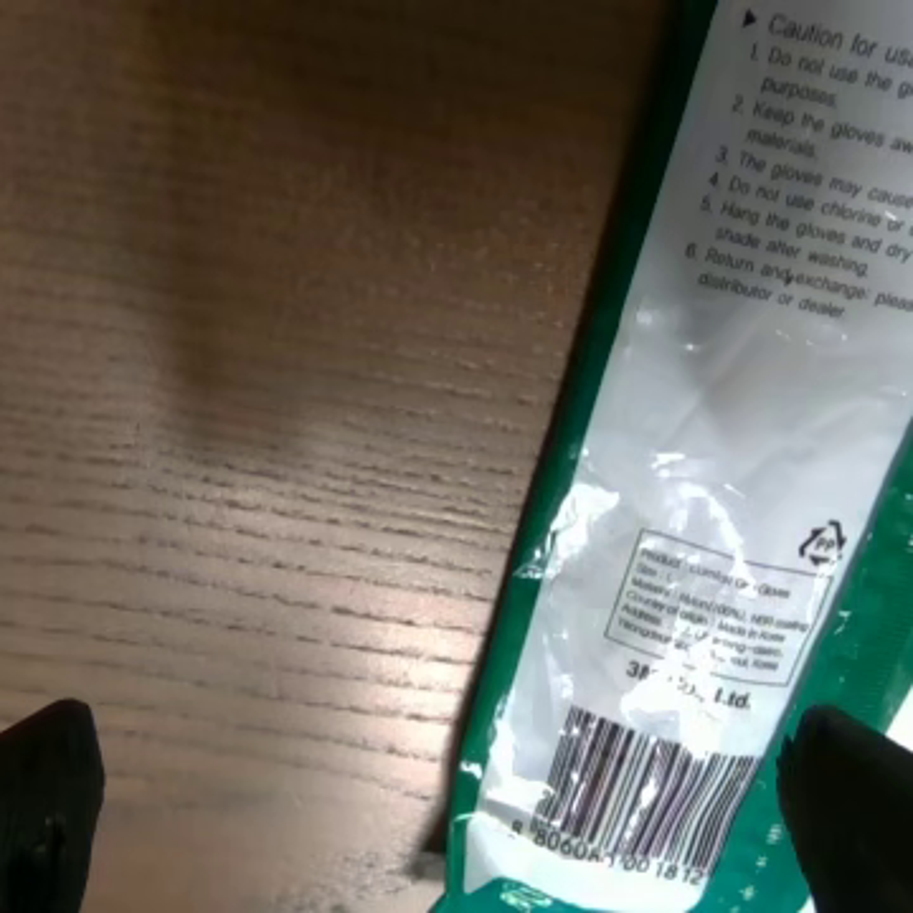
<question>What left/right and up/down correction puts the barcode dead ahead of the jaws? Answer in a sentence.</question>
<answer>For the TCP to aim directly at the barcode, the required in-plane correction is 39 millimetres right and 51 millimetres down.</answer>
